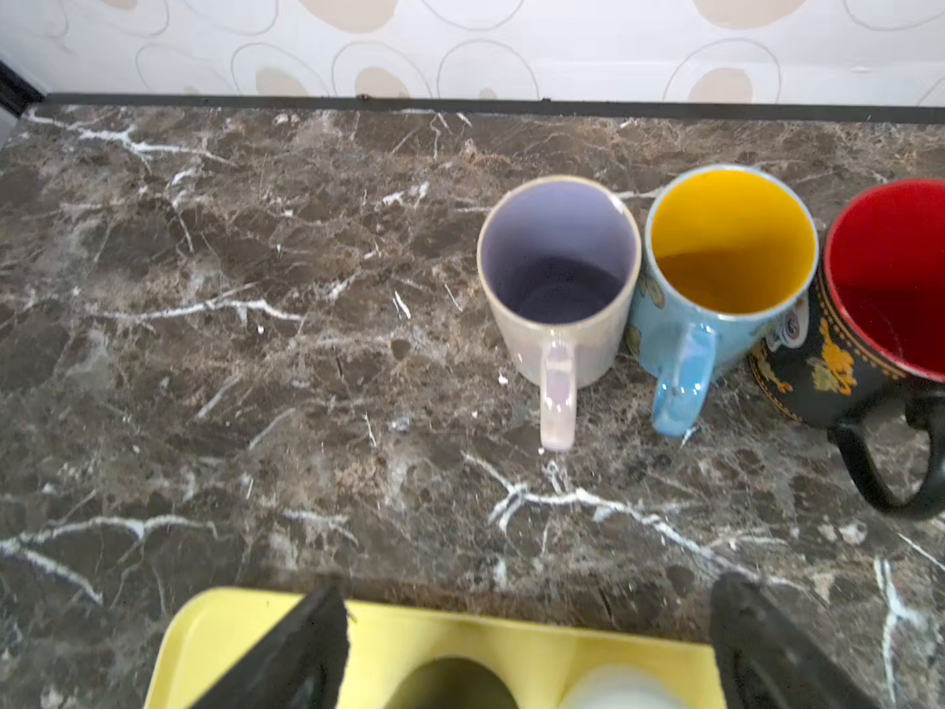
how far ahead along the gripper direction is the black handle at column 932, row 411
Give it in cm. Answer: 10.6
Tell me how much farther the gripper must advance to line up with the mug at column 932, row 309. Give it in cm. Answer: 18.7
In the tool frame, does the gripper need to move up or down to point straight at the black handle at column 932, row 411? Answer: down
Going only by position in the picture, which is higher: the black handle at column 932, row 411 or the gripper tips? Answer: the black handle at column 932, row 411
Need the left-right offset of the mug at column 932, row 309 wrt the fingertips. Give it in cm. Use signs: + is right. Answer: 24.8
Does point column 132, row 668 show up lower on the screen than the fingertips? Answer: yes
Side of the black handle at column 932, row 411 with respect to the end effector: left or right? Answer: right
